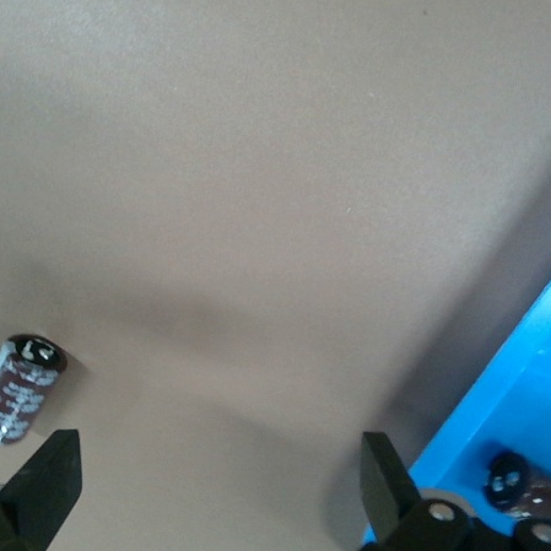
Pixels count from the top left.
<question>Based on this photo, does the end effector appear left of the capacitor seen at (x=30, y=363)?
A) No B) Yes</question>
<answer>A</answer>
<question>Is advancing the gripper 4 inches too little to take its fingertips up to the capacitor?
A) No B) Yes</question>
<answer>A</answer>
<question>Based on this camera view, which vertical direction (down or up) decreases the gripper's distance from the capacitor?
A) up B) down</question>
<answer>A</answer>
